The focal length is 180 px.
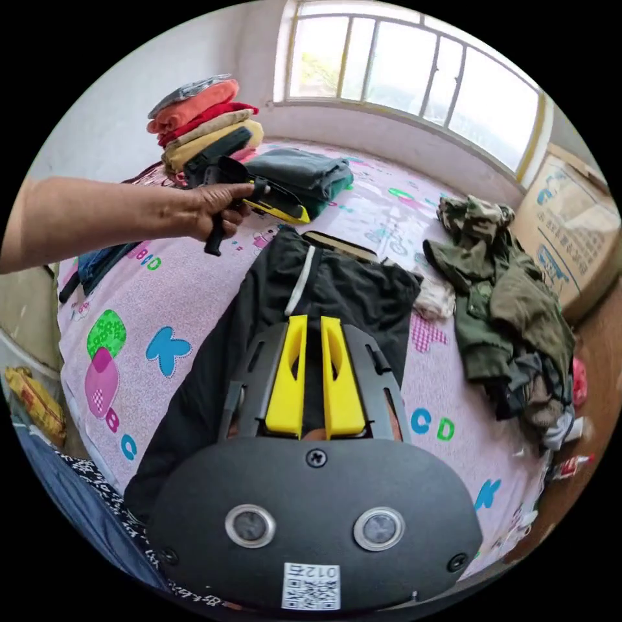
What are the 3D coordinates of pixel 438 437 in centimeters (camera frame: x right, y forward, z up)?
(24.0, 24.2, -22.3)

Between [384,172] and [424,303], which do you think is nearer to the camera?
[424,303]

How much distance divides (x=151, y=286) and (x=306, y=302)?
0.393 m

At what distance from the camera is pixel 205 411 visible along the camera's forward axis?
22.7 centimetres

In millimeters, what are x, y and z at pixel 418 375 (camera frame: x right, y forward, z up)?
(211, 304, -112)

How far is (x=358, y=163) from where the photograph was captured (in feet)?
3.336

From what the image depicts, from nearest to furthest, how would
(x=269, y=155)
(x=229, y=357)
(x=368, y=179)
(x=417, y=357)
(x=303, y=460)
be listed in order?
(x=303, y=460) → (x=229, y=357) → (x=417, y=357) → (x=269, y=155) → (x=368, y=179)

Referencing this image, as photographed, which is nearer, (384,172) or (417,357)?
(417,357)

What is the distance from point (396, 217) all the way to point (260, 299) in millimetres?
621

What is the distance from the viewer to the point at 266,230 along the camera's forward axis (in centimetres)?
47.6

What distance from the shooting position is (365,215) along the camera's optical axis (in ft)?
1.879

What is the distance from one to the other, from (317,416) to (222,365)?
0.168 metres

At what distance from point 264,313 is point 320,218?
389 millimetres

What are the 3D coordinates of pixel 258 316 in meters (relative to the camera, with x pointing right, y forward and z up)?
(-0.092, 0.315, 0.002)

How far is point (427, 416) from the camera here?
0.864ft

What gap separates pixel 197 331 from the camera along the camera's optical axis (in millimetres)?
309

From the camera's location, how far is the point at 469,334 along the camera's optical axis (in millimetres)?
321

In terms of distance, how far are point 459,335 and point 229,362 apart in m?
0.485

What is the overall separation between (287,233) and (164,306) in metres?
0.336

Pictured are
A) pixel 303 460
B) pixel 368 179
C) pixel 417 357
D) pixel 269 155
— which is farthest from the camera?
pixel 368 179

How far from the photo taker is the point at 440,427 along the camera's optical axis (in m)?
0.251

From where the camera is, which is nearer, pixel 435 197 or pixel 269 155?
pixel 269 155

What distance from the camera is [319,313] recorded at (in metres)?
0.310
